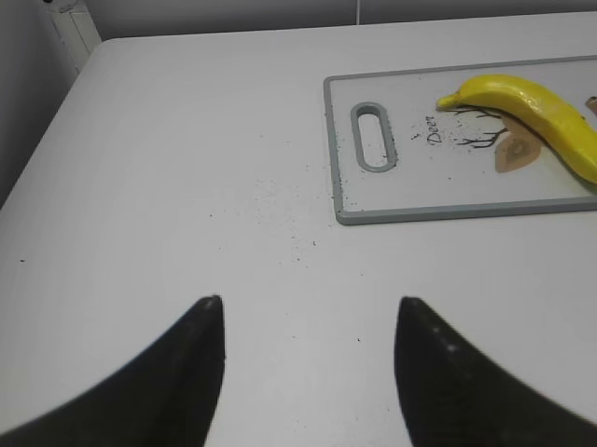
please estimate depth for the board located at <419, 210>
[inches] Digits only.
16.4
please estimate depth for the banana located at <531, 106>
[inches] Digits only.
18.3
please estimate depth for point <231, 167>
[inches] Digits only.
18.8
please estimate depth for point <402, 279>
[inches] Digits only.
14.9
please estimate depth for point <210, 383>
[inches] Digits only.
4.1
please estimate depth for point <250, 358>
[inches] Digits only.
13.6
